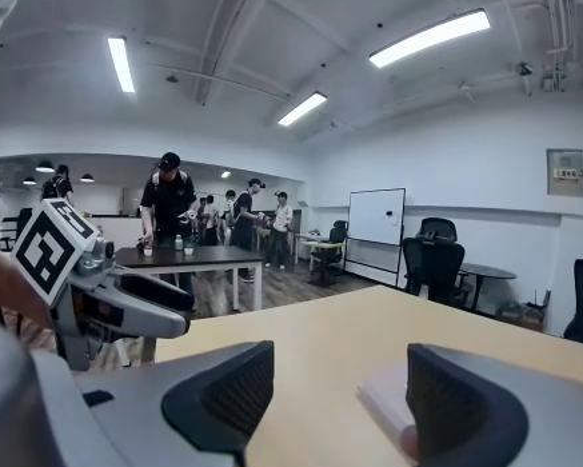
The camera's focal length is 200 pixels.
- For my depth test, please say which of pixel [330, 159] and pixel [478, 243] is the farther object.
- Pixel [330, 159]
- From where the camera sits, does the spot near [386, 395] lie nearer than pixel [354, 242]? True or false?
- True
- So how far away from us is pixel [236, 272] in this picture? No need to be exact.
- 2.3 m
- Estimate how far from the lens pixel [198, 294] is. No need to be exact.
- 2.7 m
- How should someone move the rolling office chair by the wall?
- Roll it gently by its backrest
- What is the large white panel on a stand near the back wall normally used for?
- It is used for writing and drawing with markers so that people can see it.
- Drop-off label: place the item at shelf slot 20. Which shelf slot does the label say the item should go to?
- Shelf slot 20
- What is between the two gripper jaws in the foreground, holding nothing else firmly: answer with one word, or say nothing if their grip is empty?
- Nothing
